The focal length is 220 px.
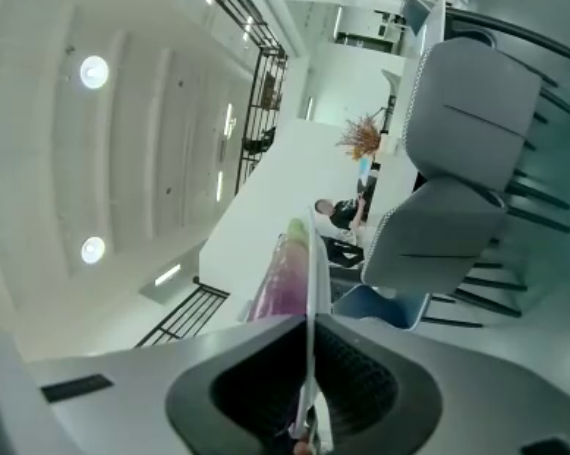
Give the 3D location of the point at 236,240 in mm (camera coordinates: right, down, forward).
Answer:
(-1041, 287, 4770)

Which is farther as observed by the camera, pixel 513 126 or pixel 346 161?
pixel 346 161

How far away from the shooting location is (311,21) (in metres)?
4.143

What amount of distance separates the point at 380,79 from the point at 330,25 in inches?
89.55

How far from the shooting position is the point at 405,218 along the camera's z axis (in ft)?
1.780

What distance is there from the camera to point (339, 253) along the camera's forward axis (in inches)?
148.85

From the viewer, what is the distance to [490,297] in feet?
3.074

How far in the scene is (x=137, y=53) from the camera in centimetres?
400.9

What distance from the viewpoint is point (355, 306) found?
48.34 inches

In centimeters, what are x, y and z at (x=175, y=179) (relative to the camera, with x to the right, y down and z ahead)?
(-346.5, -146.5, 659.5)

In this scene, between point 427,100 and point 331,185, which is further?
point 331,185

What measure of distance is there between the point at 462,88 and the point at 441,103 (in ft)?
0.240

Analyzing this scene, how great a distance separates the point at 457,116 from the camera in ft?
1.393

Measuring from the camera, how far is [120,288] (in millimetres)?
4835

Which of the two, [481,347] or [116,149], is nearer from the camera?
[481,347]

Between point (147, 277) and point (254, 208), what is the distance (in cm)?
362.4

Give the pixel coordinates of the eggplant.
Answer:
[282, 280]

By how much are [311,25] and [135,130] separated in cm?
522.1
